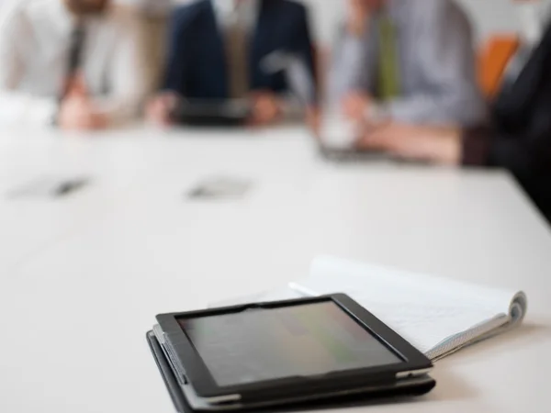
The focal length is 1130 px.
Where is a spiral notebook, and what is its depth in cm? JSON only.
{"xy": [413, 304], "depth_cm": 107.1}
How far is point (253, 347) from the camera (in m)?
0.988
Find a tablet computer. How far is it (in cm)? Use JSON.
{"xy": [286, 352], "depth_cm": 98.2}
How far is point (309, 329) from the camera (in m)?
1.014
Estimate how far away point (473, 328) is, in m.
1.038
